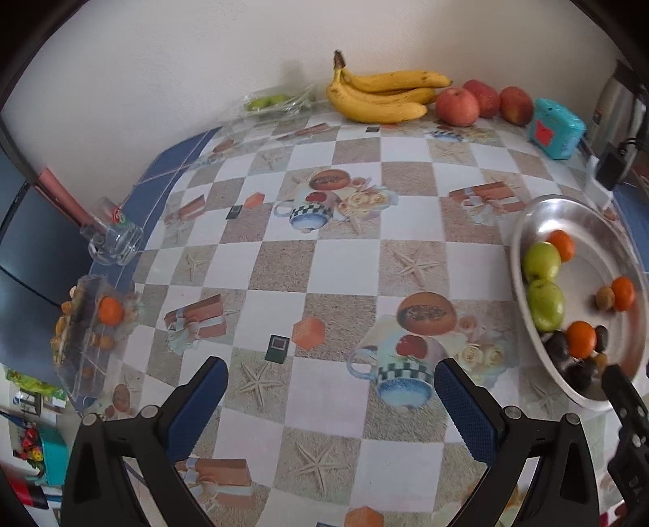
Find the distance between pixel column 299, row 383 and the camera.
7.9 inches.

Find the distance between pixel column 368, row 374 and the camera.
7.5 inches.

Find the distance between pixel column 227, row 480 and the camera.
6.4 inches.

